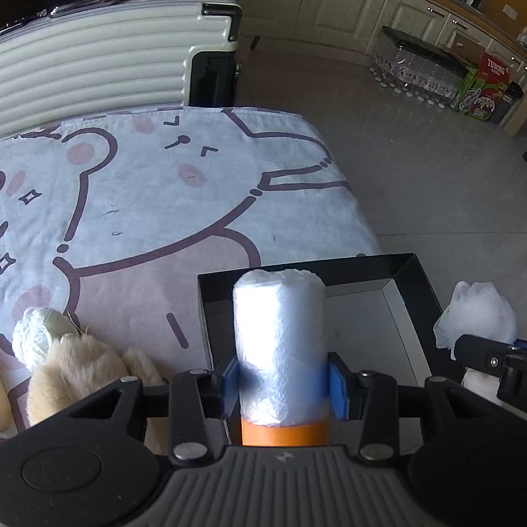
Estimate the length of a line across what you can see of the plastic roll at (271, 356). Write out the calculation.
Actual size ≈ 3.8 cm
Edge pixels: (237, 358), (326, 355)
Apparent size = √((326 - 237)² + (358 - 355)²) = 89 px
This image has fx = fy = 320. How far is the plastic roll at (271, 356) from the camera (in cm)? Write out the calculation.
Depth = focal length · actual size / apparent size = 320 · 3.8 / 89 = 13.7 cm
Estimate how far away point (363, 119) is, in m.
0.882
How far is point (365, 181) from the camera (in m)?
0.710
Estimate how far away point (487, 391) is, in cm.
14.7
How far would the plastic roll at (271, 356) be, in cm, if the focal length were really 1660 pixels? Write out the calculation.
Depth = focal length · actual size / apparent size = 1660 · 3.8 / 89 = 70.9 cm
